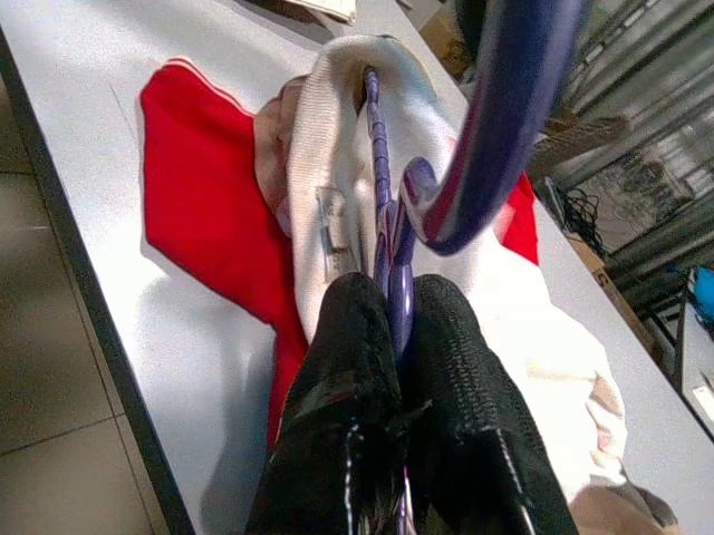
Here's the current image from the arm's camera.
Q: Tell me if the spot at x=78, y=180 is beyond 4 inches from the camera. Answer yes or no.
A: Yes
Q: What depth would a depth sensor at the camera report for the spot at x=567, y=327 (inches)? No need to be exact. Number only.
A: 14
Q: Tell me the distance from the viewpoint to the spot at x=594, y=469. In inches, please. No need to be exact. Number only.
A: 10
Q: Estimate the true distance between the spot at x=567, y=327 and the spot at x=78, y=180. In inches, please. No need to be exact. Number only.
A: 13
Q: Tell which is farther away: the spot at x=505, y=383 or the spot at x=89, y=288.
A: spot at x=89, y=288
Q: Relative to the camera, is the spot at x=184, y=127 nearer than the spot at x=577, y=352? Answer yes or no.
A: Yes
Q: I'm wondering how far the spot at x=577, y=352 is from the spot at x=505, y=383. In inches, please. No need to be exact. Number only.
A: 12
